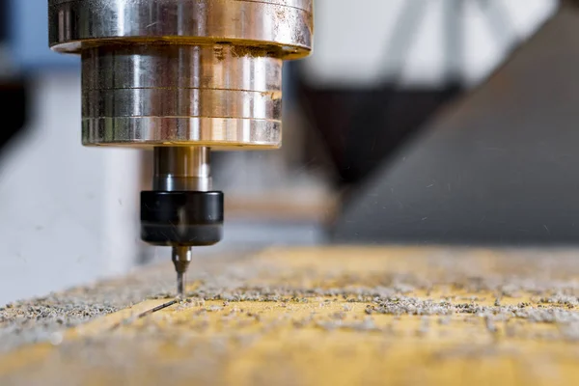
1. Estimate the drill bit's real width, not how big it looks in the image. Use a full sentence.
The drill bit is roughly 0.003 m across.
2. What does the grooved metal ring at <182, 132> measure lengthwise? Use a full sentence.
The longest visible dimension of the grooved metal ring at <182, 132> is 0.046 m.
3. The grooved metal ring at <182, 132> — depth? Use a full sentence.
The depth of the grooved metal ring at <182, 132> is 0.273 m.
